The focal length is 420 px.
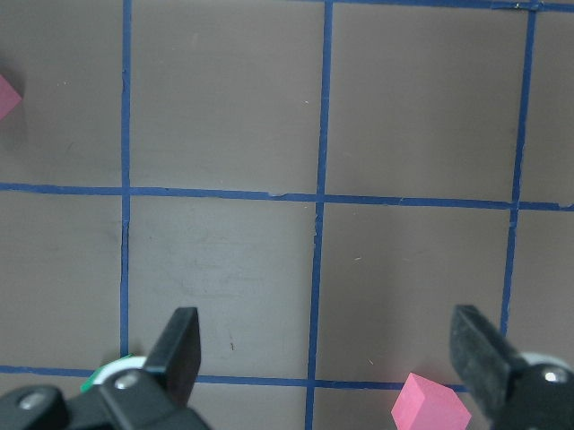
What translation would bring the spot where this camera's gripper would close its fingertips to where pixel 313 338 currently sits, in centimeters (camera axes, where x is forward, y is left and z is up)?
(36.9, -1.3, -11.8)

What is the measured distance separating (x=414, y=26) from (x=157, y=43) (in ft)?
1.002

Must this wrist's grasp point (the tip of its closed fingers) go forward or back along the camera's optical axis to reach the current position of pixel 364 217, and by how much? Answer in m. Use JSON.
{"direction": "forward", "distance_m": 0.355}

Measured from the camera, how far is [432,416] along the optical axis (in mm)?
472

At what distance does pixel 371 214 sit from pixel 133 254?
0.979 feet

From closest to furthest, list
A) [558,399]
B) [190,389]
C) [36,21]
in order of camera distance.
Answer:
1. [558,399]
2. [190,389]
3. [36,21]

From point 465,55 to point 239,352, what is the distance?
456 millimetres

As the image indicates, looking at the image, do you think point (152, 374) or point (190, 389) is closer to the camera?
point (152, 374)

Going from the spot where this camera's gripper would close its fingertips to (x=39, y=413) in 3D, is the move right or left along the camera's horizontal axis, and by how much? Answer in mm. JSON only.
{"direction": "left", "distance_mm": 65}

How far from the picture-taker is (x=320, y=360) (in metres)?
0.530

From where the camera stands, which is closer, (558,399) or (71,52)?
(558,399)

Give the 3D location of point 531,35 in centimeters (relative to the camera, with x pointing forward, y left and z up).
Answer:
(49.6, -28.1, 21.2)

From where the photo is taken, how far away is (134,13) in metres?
0.494

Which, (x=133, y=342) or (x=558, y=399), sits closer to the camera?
(x=558, y=399)

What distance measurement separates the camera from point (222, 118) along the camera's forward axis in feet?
1.654

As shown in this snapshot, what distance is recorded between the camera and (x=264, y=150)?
19.98 inches

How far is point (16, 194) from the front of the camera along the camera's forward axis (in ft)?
1.680

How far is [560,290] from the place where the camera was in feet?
1.712

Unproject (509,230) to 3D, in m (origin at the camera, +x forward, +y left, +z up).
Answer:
(0.515, -0.265, -0.021)

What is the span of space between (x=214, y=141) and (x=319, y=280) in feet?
0.700

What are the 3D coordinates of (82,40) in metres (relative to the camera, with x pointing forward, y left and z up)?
(0.496, 0.252, 0.206)

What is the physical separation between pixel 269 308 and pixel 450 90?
346 millimetres

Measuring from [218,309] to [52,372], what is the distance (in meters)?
0.229

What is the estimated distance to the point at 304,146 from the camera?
0.507 meters

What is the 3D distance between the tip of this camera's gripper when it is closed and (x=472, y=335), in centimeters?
5.4

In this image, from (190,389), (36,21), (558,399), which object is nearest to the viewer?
(558,399)

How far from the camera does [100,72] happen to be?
500mm
